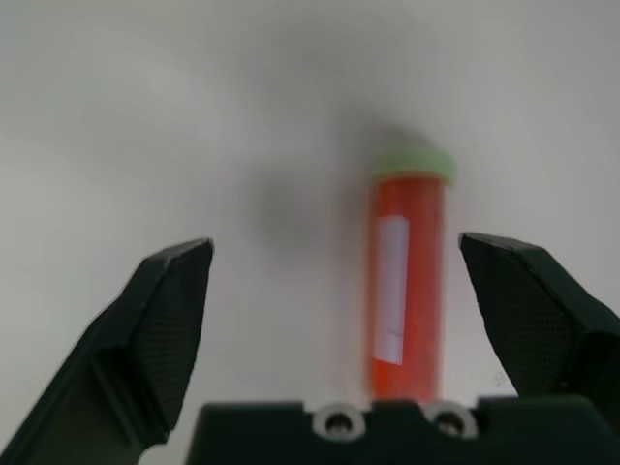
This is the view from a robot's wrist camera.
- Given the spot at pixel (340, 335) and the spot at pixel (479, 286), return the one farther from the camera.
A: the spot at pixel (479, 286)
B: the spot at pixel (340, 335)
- B
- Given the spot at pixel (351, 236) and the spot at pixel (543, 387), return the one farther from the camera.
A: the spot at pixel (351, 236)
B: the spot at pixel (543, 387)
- A
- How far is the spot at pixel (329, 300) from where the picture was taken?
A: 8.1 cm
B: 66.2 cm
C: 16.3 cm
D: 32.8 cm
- C
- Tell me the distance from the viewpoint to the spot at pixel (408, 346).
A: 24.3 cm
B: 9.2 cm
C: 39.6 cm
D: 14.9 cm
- D
